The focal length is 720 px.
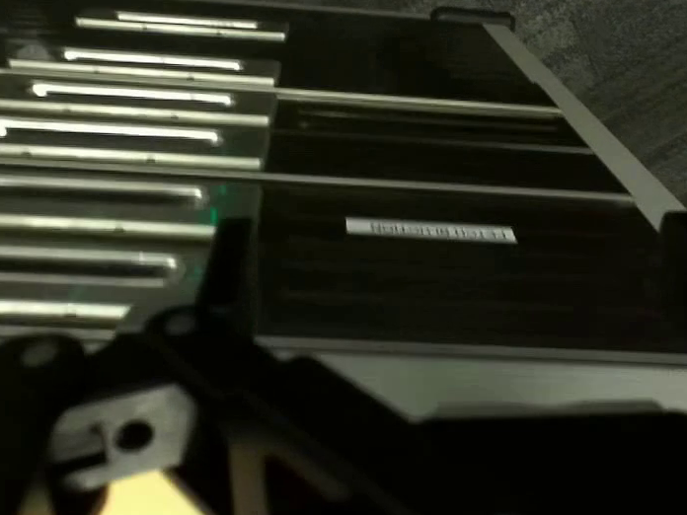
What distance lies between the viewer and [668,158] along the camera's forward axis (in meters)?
1.370

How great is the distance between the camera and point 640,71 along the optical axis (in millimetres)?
1267

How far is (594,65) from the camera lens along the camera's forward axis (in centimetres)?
126.1

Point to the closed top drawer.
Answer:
[432,302]

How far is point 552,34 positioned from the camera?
1227 millimetres
